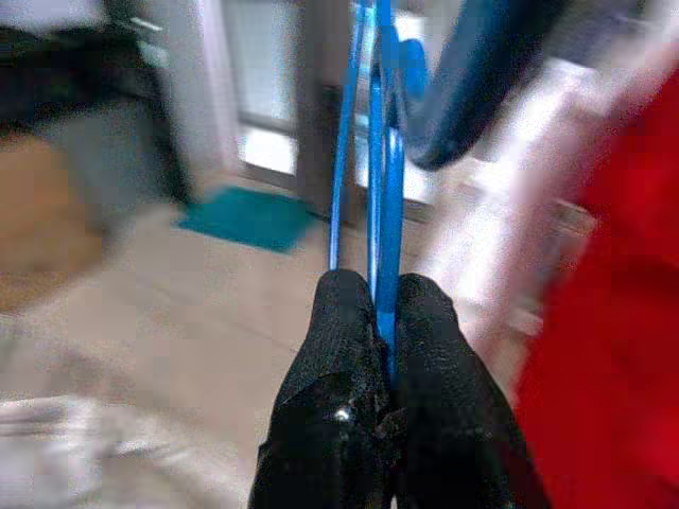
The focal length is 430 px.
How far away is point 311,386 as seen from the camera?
0.204 feet

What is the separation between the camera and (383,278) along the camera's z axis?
0.265ft

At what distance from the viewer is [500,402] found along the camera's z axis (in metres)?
0.061

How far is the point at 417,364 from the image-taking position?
0.215 feet

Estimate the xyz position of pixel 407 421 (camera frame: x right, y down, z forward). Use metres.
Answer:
(0.010, 0.024, 0.060)

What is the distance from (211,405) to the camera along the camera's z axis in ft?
2.990

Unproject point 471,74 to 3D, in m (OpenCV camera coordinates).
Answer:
(0.019, -0.026, 0.062)

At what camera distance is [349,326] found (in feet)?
0.242

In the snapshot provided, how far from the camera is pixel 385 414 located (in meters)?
0.067

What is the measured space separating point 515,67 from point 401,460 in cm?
5.8

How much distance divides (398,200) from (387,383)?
3.2cm

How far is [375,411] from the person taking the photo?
0.062 metres

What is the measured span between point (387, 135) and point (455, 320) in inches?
1.43

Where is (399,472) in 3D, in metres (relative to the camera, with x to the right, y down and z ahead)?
(0.008, 0.031, 0.060)

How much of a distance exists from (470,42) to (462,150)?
0.015 metres

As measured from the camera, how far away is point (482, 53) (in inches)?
2.42
